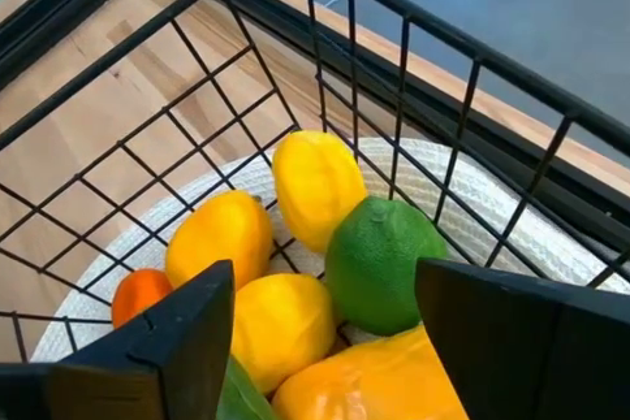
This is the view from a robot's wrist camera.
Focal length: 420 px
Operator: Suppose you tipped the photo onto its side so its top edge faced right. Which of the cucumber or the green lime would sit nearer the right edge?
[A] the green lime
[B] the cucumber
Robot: A
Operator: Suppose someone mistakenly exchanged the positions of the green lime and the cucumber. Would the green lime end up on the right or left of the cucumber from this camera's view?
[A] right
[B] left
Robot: B
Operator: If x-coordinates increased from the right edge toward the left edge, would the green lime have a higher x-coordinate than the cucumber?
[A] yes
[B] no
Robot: B
